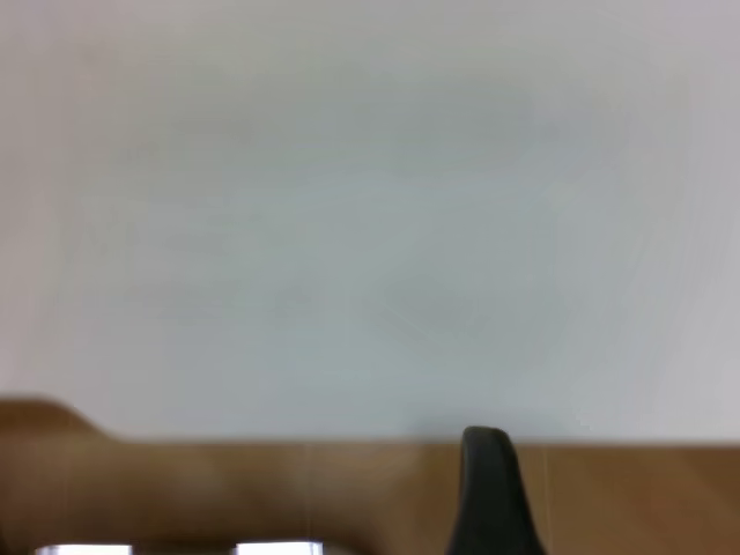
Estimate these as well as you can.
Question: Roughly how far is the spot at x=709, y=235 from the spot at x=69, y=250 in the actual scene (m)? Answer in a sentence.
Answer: The spot at x=709, y=235 and the spot at x=69, y=250 sit about 0.404 metres from each other.

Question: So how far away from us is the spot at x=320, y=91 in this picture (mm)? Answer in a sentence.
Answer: From the viewpoint of this photo, the spot at x=320, y=91 is 461 millimetres away.

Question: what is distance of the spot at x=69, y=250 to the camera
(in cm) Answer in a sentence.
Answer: The depth of the spot at x=69, y=250 is 44.5 centimetres.

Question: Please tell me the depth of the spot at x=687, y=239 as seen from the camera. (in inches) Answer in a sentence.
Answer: The spot at x=687, y=239 lies at roughly 17.7 inches from the camera.

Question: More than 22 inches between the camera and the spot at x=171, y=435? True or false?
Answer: false

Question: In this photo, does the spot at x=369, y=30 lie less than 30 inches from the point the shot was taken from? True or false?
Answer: true

